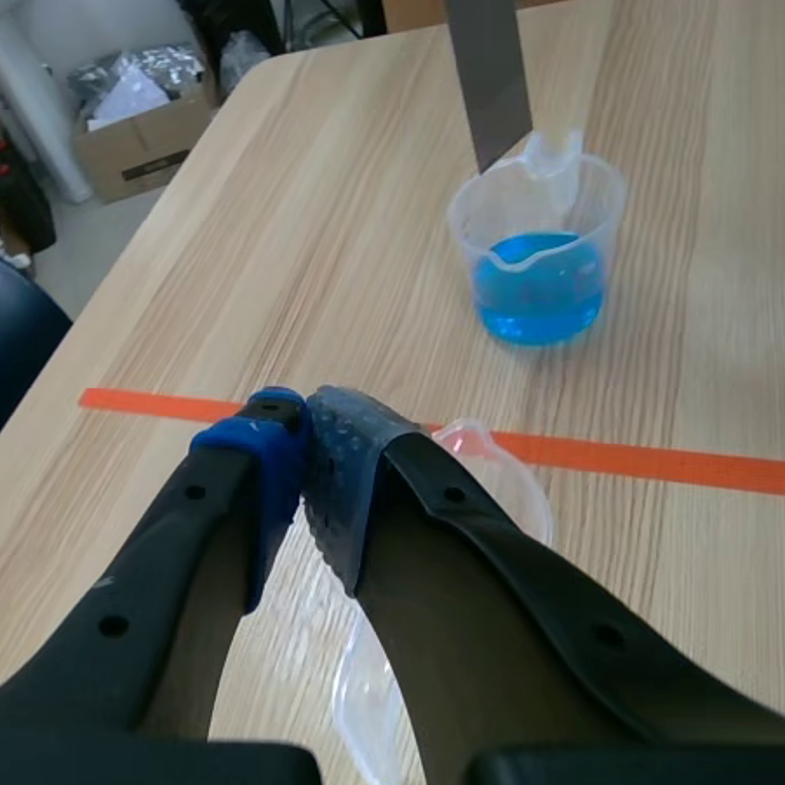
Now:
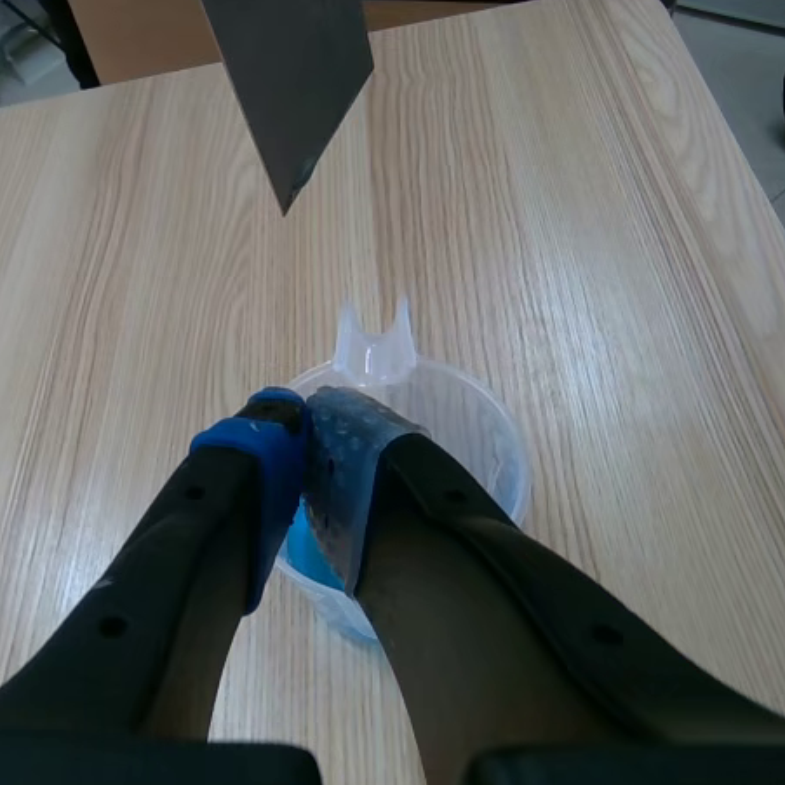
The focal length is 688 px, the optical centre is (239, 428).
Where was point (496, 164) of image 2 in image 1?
[700, 85]
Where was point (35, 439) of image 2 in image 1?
[315, 243]
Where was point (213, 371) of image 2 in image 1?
[442, 210]
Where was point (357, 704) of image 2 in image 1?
[495, 379]
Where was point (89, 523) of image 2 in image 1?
[343, 286]
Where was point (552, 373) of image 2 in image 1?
[692, 217]
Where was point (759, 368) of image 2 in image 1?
out of view
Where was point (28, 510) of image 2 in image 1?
[305, 278]
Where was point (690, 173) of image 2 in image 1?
out of view
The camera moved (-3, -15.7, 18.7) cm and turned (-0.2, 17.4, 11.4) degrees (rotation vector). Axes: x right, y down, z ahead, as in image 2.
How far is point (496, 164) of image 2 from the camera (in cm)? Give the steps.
Match in image 1: (700, 85)
Lens distortion: small
Without the rotation = (700, 85) rotated by (0.2, -17.4, -11.4) degrees = (380, 69)
Disparity in x = 380 - 496 = -116 px
Pixels from centre = 380 - 239 = 141 px
Depth = (focal length × move right - pixels from centre × move ahead) / disparity = (688 × (-3) - 141 × 18.7) / (-116) = (-2064 - 2636.7) / (-116) = -4700.7 / (-116) = 40.5 cm
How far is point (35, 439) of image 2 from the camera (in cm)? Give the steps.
Match in image 1: (315, 243)
Lens distortion: small
Without the rotation = (315, 243) rotated by (0.2, -17.4, -11.4) degrees = (66, 246)
Disparity in y = 246 - 439 = -193 px
Pixels from centre = 246 - 428 = -182 px
Depth = (focal length × move down - pixels from centre × move ahead) / disparity = (688 × (-15.7) - (-182) × 18.7) / (-193) = (-10801.6 - (-3403.4)) / (-193) = -7398.2 / (-193) = 38.3 cm
